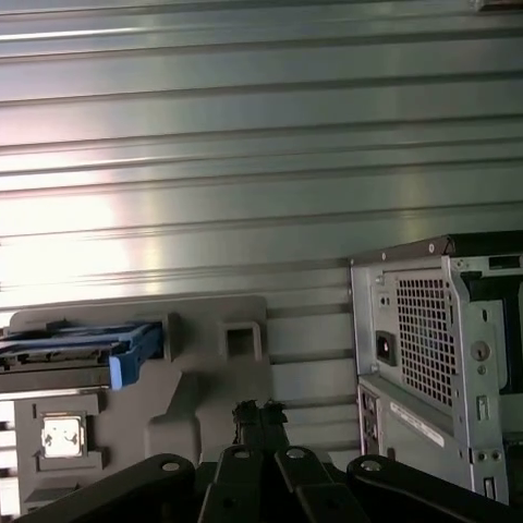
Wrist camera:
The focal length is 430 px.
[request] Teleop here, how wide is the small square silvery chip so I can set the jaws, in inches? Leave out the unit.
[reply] 1.3
